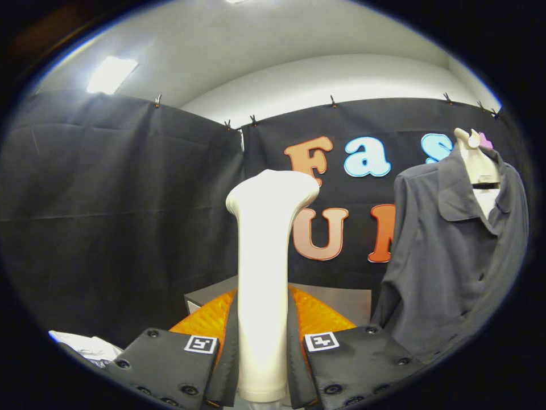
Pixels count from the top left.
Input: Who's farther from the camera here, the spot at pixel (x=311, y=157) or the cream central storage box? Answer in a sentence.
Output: This photo doesn't show any cream central storage box.
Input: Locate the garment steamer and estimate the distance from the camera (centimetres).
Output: (x=263, y=285), 10.7 cm
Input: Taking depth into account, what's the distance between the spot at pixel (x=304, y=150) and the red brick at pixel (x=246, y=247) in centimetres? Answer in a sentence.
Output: The camera can't see the red brick from here.
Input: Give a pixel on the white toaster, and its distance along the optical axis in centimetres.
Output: I don't see any white toaster in this image.
